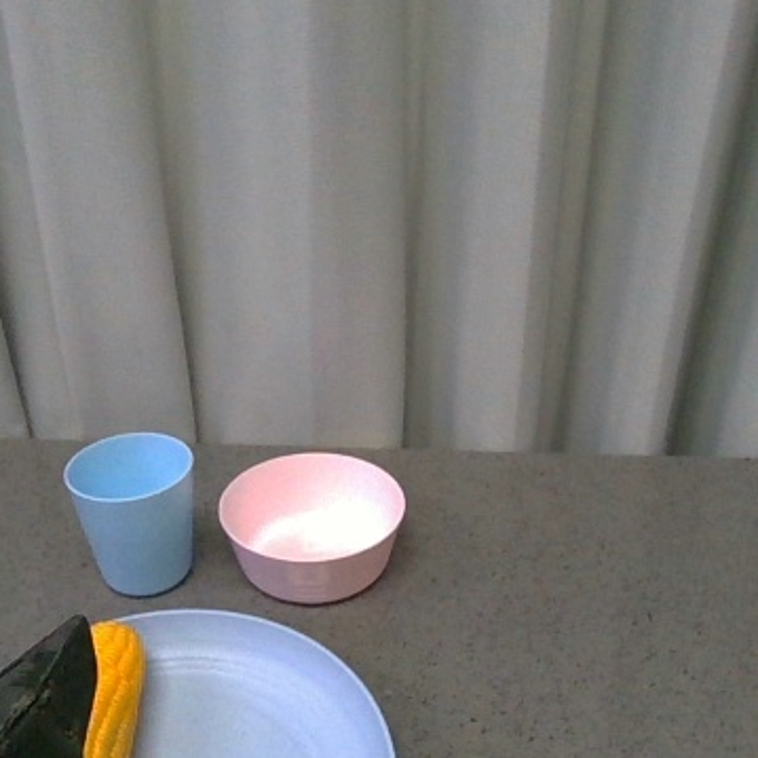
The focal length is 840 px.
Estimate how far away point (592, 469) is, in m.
0.658
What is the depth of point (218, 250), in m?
0.620
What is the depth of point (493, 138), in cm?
56.7
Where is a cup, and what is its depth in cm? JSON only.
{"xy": [127, 480], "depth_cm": 54.5}
